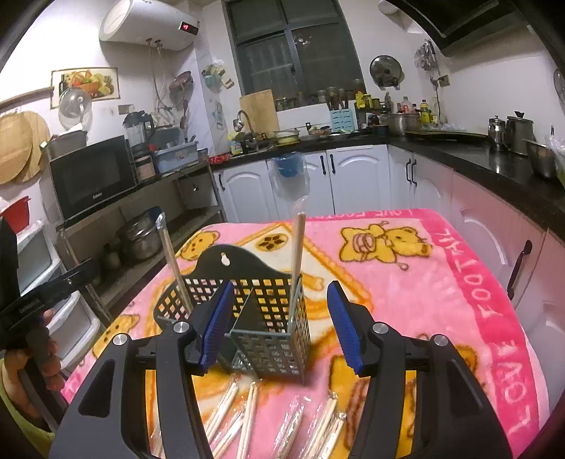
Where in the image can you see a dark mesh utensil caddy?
[268, 317]

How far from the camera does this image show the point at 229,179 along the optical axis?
154.8 centimetres

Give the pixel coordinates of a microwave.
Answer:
[92, 176]

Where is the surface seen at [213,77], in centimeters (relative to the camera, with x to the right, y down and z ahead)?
(-62.3, -144.2, 157.5)

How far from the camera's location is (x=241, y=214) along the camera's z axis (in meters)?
1.659

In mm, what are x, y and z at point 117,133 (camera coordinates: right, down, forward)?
(-1096, -664, 1042)

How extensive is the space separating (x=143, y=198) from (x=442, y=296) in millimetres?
1653

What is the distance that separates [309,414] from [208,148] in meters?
1.934

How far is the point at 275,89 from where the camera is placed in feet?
5.792

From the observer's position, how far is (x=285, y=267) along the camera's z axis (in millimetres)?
457

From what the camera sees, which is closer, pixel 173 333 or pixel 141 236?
pixel 173 333

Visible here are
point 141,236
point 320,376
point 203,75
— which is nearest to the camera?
point 320,376

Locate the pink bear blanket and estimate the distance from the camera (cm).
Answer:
(423, 289), 30.0 cm

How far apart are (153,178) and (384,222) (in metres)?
1.118

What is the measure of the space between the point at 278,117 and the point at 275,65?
24.69 inches

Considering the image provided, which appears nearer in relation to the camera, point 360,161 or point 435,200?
point 435,200

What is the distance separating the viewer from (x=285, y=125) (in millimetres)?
1767

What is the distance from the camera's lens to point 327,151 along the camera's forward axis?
1299 mm

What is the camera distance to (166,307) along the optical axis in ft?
0.794

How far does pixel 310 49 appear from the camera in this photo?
1.486m
